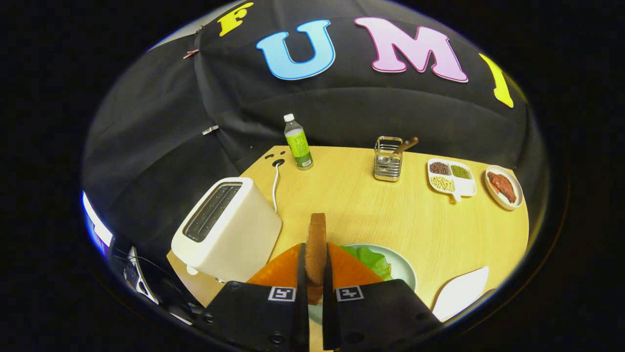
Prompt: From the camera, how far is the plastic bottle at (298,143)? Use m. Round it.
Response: 0.50 m

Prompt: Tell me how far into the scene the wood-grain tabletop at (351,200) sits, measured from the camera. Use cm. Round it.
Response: 40 cm

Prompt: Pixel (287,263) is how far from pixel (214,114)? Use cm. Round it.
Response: 103 cm

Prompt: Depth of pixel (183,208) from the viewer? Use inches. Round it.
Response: 25 in

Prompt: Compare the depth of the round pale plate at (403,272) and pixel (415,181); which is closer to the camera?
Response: the round pale plate at (403,272)

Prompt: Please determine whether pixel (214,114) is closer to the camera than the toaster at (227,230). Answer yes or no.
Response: no

